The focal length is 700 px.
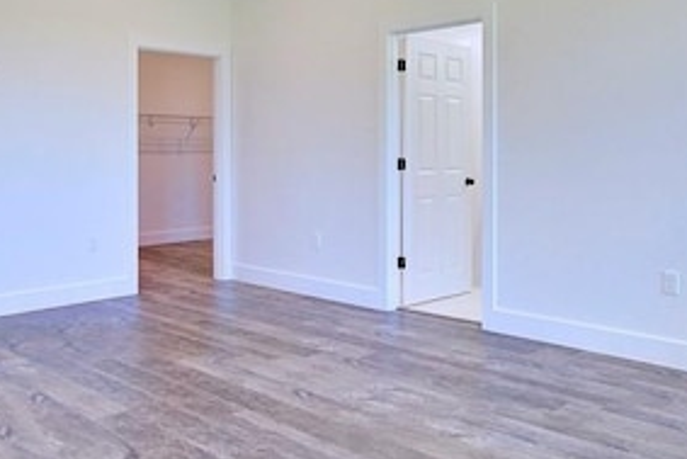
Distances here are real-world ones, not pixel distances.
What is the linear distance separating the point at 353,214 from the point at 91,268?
85.8 inches

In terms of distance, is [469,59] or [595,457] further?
[469,59]

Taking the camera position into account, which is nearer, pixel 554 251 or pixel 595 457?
pixel 595 457

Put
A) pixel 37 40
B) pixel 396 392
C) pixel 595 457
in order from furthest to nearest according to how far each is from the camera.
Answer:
pixel 37 40 → pixel 396 392 → pixel 595 457

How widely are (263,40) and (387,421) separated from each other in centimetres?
401

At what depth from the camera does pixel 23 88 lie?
529cm

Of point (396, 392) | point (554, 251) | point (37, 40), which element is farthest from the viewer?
point (37, 40)

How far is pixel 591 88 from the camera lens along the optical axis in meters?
4.10

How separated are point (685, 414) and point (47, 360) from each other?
3.46 metres

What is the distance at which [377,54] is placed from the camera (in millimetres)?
5308

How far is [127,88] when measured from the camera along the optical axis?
585 cm

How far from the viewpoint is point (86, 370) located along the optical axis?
4.08 m

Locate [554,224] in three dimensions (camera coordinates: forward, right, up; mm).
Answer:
(4362, 1339, 46)

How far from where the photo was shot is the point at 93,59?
564 centimetres

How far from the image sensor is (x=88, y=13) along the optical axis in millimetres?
5577

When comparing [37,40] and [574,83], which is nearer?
[574,83]

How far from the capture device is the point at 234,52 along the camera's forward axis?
6526 millimetres

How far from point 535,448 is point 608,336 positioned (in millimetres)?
1461

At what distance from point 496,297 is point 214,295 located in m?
2.52

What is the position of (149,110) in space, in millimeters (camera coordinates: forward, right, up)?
(8939, -2472, 1559)

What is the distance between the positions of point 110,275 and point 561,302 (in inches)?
144

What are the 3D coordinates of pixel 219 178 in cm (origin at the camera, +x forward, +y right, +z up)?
(668, -116, 51)

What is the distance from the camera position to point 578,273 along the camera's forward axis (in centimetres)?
429
